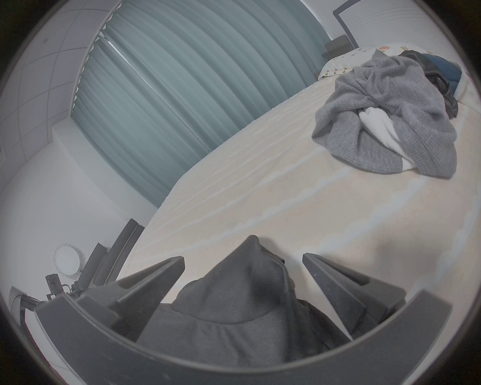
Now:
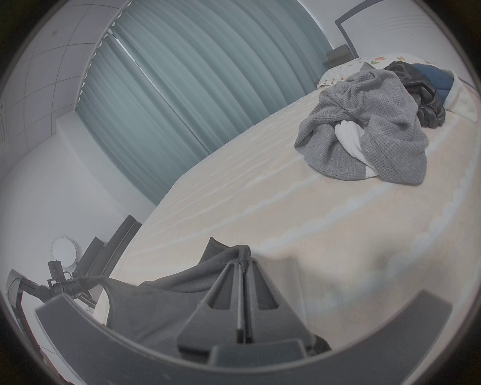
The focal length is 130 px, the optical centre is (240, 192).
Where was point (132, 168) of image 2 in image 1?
[131, 171]
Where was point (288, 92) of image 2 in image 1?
[288, 86]
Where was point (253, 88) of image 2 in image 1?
[252, 83]
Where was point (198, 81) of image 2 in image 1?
[195, 78]
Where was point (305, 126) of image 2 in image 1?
[326, 113]
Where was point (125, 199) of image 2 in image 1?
[126, 202]
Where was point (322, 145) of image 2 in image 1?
[351, 134]
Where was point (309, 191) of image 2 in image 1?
[343, 188]
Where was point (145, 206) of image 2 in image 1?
[147, 209]
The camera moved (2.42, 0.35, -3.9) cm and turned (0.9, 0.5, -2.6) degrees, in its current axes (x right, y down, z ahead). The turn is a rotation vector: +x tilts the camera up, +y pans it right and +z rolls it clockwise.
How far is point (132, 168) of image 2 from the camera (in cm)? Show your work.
Same point in image 1: (131, 171)
Lens distortion: too large to triangulate
Depth by eye ~ 177.8 cm
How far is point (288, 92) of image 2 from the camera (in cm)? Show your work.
Same point in image 1: (288, 86)
Lens distortion: too large to triangulate
Depth by eye ~ 101.0 cm
